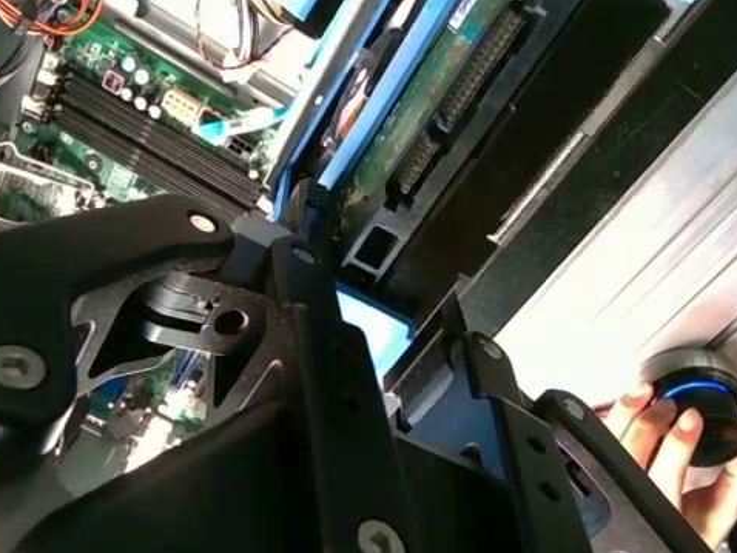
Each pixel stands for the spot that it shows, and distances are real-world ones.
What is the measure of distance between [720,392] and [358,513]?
40.8 cm

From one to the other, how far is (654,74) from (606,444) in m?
0.119

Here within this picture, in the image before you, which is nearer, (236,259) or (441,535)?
(441,535)

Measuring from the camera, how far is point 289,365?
0.294 ft

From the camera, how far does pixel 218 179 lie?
1.205 ft

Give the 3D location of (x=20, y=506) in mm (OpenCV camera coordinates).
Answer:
(-37, 25, 62)

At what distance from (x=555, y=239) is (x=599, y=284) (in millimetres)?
221

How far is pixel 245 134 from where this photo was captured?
358mm

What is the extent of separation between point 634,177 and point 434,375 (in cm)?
10.6

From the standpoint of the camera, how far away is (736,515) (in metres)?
0.422

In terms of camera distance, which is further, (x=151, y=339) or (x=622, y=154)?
(x=622, y=154)

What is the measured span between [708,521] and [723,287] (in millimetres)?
163

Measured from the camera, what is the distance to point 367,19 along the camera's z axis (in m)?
0.199

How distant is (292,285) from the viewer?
107mm

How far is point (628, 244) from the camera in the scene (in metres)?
0.395

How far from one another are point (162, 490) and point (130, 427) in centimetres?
41.6

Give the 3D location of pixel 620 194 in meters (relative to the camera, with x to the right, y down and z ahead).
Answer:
(0.079, -0.026, 0.198)

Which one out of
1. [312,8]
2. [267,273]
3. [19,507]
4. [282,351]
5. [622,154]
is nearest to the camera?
[19,507]

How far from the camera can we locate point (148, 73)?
0.343m

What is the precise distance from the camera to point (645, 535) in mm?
97

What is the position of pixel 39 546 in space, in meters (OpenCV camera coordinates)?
(-0.031, 0.025, 0.054)

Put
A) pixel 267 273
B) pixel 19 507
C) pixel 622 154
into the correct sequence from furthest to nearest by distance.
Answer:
1. pixel 622 154
2. pixel 267 273
3. pixel 19 507

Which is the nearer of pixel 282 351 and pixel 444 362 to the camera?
pixel 282 351
